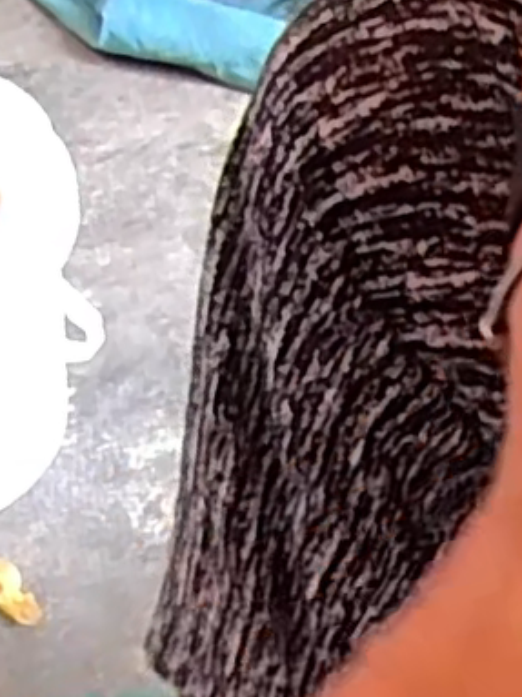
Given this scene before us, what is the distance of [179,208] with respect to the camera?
972 millimetres

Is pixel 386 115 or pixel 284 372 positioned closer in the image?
pixel 386 115

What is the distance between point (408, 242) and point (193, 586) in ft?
0.738

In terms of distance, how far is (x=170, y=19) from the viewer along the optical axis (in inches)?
43.22

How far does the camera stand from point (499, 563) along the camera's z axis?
0.478ft

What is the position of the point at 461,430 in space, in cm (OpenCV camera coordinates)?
(6.6, 2.7, 36.2)

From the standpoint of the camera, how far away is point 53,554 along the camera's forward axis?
0.703 m

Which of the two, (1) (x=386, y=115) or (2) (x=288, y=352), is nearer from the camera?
(1) (x=386, y=115)

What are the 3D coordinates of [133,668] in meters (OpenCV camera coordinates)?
(-0.077, 0.192, 0.652)

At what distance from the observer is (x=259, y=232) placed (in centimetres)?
35.9

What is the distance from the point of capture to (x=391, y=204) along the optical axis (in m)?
0.320

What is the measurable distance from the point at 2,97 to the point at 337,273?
1.419 feet

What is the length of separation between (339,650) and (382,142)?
8.96 inches

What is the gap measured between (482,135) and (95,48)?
92.3cm

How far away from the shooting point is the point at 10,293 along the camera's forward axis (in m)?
0.748

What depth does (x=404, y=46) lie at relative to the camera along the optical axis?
1.005ft

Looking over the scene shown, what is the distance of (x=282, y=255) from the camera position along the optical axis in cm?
35.4

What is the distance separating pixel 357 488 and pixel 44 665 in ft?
1.095

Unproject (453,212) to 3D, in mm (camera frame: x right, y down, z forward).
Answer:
(55, -39, 313)

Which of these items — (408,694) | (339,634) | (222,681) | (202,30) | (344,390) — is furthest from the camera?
(202,30)

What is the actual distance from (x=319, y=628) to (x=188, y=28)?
2.590ft

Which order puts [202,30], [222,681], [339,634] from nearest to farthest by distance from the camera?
[339,634] → [222,681] → [202,30]

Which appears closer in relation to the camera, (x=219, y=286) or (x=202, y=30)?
(x=219, y=286)
